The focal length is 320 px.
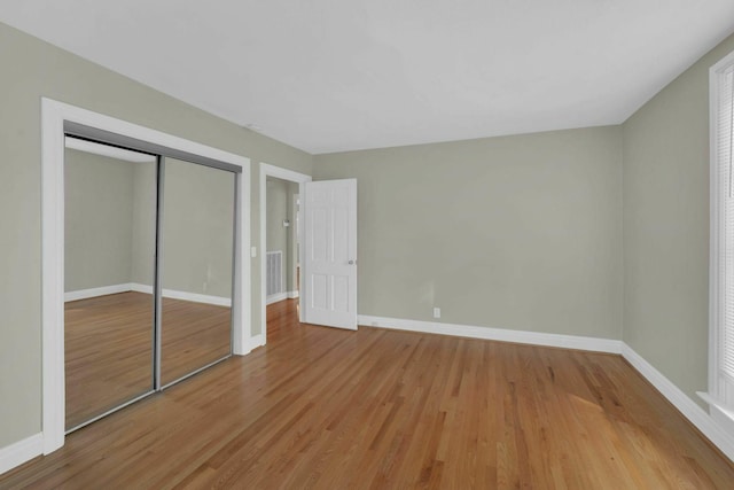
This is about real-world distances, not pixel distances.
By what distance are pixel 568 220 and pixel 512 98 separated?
1.73 meters

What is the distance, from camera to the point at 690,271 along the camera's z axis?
7.79 ft

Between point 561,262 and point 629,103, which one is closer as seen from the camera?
point 629,103

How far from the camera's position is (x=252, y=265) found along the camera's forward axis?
377cm

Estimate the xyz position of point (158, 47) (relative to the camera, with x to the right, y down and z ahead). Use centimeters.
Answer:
(-136, -129, 209)

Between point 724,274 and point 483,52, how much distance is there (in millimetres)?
2124

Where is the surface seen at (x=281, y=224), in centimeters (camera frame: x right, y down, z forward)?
(-173, -42, 649)

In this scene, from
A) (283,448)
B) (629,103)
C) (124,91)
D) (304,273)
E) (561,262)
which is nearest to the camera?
(283,448)

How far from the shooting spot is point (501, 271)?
405cm

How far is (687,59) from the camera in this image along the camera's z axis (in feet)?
7.38

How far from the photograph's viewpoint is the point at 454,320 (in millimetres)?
4270

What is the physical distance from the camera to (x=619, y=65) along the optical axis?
2.34 meters

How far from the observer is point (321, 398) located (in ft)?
8.77

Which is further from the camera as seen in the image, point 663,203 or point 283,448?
point 663,203

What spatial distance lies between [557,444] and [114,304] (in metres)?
3.44

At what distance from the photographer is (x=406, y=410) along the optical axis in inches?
98.8

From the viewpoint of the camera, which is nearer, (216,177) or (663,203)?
(663,203)

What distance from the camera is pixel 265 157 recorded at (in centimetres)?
396

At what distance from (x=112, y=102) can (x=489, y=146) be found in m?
3.86

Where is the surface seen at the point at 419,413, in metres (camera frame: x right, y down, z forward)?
(0.40, 1.30, 2.46)

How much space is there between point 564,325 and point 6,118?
16.8 feet

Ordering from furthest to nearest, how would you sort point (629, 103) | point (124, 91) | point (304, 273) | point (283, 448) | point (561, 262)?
1. point (304, 273)
2. point (561, 262)
3. point (629, 103)
4. point (124, 91)
5. point (283, 448)

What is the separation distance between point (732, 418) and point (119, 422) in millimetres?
4017
